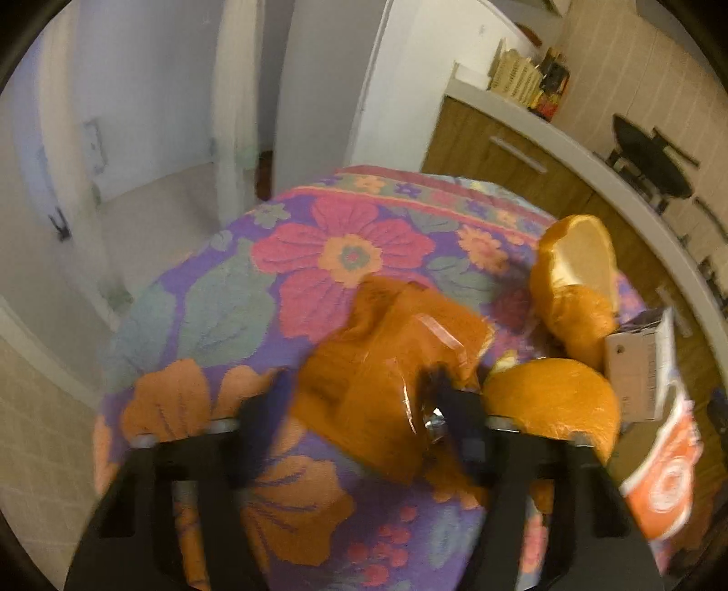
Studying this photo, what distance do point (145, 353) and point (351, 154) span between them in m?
0.50

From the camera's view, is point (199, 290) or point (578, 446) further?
point (199, 290)

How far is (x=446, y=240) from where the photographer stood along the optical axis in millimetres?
214

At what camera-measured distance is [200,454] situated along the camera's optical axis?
0.06 meters

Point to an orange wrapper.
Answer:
(387, 364)

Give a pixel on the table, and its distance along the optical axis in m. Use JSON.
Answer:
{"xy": [219, 314], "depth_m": 0.138}

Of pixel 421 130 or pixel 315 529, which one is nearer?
pixel 315 529

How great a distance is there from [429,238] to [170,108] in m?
1.80

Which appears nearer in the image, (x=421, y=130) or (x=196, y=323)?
(x=196, y=323)

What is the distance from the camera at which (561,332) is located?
142mm

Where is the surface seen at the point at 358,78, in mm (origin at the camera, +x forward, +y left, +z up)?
(382, 10, 398)

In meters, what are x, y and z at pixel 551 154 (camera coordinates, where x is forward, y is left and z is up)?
(0.404, -0.371, 0.290)

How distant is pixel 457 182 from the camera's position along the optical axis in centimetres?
29.0

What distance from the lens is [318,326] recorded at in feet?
0.48

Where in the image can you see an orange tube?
(669,473)

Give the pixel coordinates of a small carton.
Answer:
(637, 364)

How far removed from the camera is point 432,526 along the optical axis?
93 mm

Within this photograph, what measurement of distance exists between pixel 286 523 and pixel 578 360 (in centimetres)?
18.3

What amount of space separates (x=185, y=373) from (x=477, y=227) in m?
0.25

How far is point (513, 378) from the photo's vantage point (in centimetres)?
10.7

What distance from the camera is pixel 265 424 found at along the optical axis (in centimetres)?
7.9
